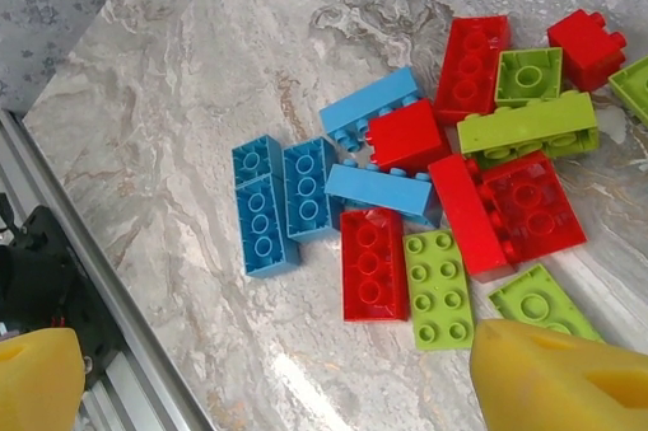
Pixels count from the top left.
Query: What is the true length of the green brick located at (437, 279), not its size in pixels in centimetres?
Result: 6.3 centimeters
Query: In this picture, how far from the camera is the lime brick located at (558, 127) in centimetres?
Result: 24.6 centimeters
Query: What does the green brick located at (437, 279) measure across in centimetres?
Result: 3.0 centimeters
